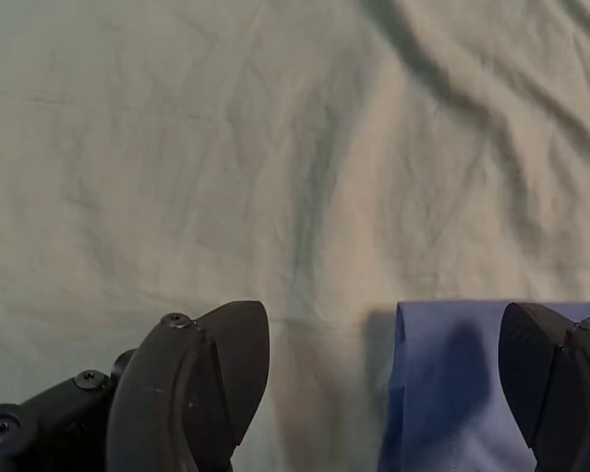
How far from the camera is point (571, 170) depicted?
0.397ft

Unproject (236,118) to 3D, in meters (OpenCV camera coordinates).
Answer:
(-0.030, -0.055, 0.160)

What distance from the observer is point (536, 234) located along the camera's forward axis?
0.389 feet

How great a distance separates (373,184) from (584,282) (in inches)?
4.01

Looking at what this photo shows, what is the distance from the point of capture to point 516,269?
117 mm

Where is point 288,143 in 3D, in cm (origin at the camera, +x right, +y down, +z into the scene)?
(-0.4, -4.1, 15.1)

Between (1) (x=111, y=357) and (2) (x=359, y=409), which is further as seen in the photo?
(1) (x=111, y=357)

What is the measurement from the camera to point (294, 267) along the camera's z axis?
0.136 meters

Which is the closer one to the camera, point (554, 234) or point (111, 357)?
point (554, 234)

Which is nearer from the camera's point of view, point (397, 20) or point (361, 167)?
point (361, 167)

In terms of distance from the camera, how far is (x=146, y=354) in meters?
0.080

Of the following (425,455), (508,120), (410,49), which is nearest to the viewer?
(425,455)

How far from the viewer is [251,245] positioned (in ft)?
0.465

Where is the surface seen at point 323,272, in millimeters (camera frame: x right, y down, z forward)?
(11, 14, 133)

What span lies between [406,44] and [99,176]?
0.179 metres

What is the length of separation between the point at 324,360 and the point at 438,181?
0.279 feet

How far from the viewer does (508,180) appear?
12.7 cm

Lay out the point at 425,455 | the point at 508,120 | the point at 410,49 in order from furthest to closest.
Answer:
the point at 410,49, the point at 508,120, the point at 425,455

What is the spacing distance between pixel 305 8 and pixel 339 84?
0.223 feet

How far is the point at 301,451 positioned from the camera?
11.8 cm

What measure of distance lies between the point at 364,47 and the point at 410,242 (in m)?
0.107

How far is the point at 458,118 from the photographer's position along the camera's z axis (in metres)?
0.138

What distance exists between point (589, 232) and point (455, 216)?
2.56 inches
